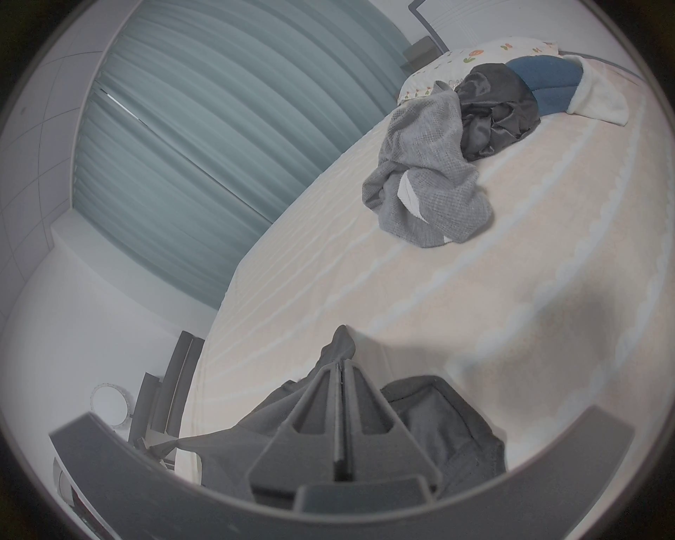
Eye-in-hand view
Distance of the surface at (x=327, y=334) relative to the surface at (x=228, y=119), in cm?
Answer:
~144.9 cm
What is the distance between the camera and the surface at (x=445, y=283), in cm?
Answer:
~16.1 cm
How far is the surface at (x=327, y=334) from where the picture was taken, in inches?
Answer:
~9.4 in
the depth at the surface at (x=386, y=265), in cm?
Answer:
~23.0 cm
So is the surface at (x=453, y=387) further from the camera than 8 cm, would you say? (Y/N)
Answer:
Y
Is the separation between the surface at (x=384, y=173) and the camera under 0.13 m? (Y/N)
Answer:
N
